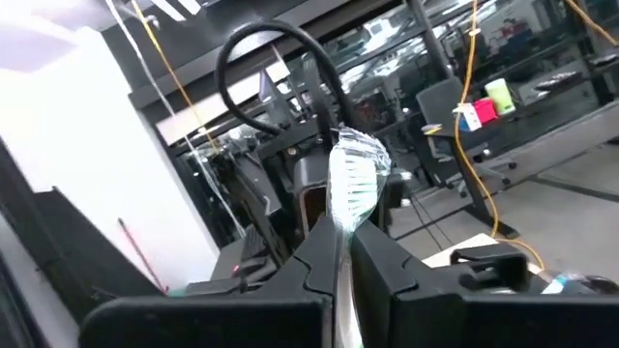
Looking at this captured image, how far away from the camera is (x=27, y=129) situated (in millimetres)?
3228

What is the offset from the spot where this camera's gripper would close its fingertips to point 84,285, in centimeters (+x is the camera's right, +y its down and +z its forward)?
(-43.0, 18.5, 45.2)

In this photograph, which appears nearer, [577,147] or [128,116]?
[577,147]

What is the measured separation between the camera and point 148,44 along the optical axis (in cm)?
342.0

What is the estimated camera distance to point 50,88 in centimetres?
329.3

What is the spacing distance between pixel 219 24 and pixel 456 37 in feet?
8.73

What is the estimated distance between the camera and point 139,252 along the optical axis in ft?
11.36

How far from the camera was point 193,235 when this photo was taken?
3557 mm

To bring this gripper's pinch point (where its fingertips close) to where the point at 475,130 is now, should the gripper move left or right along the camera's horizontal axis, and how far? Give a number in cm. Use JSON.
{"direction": "right", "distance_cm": 107.2}

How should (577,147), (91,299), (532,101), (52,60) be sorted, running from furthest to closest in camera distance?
1. (52,60)
2. (577,147)
3. (532,101)
4. (91,299)

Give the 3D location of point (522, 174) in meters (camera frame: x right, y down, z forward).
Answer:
(1.990, 0.008, 2.979)

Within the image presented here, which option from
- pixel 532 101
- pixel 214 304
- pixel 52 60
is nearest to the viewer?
pixel 214 304

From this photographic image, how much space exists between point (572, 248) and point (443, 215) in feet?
3.95

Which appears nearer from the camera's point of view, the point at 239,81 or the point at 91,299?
the point at 91,299

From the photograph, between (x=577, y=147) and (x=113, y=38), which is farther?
(x=113, y=38)

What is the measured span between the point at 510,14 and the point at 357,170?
4342 millimetres

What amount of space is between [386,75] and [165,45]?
249.8cm

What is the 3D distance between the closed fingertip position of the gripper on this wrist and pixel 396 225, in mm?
3333

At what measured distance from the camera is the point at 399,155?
3712mm

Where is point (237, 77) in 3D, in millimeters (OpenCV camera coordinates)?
(-886, -1090, 3545)

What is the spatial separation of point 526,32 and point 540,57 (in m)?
0.32

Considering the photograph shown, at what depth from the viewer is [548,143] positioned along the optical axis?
3363 millimetres

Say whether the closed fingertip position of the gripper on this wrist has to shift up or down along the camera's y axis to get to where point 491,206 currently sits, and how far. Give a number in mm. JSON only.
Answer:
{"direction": "down", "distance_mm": 241}

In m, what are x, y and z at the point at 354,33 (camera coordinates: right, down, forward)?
(0.450, -1.621, 3.599)

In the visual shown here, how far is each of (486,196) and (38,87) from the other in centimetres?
446.7

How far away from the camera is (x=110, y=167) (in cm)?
341.7

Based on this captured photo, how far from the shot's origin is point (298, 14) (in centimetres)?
340.1
